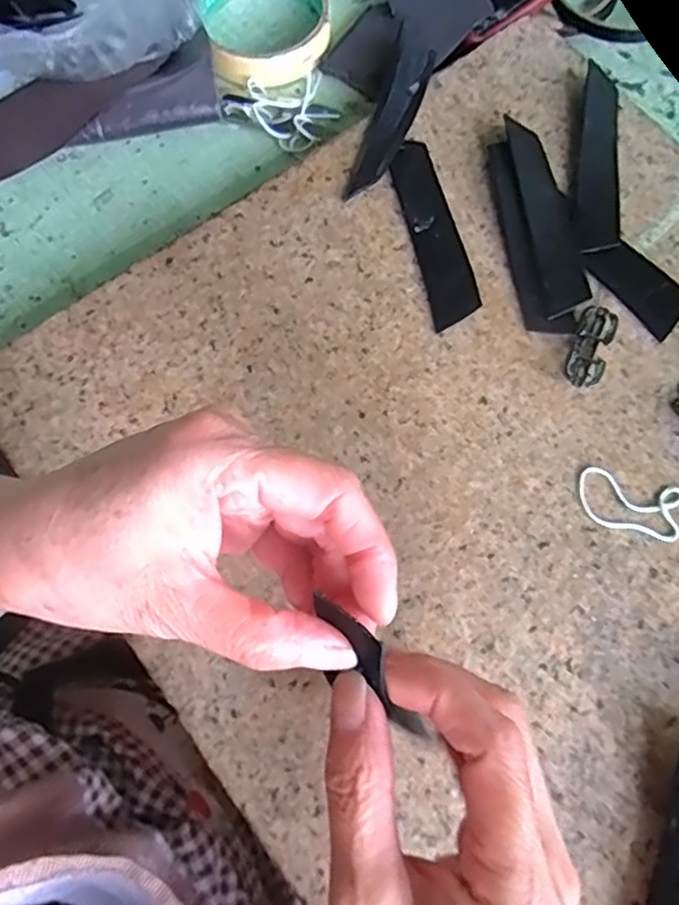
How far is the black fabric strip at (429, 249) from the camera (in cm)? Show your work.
Edge pixels: (406, 140), (459, 320)
Real size: about 10.0 cm
Apparent size = sqrt((459 - 406)^2 + (320 - 140)^2) = 188 px
Focal length: about 650 px
Distance = focal length * real size / apparent size = 650 * 10.0 / 188 = 34.6 cm
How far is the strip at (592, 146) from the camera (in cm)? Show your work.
Edge pixels: (593, 61), (593, 252)
Real size: about 10.4 cm
Apparent size = 252 - 61 = 191 px
Distance = focal length * real size / apparent size = 650 * 10.4 / 191 = 35.4 cm
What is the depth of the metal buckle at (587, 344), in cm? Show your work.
Edge pixels: (603, 307), (578, 387)
Real size: about 4.3 cm
Apparent size = sqrt((603 - 578)^2 + (387 - 307)^2) = 84 px
Distance = focal length * real size / apparent size = 650 * 4.3 / 84 = 33.3 cm
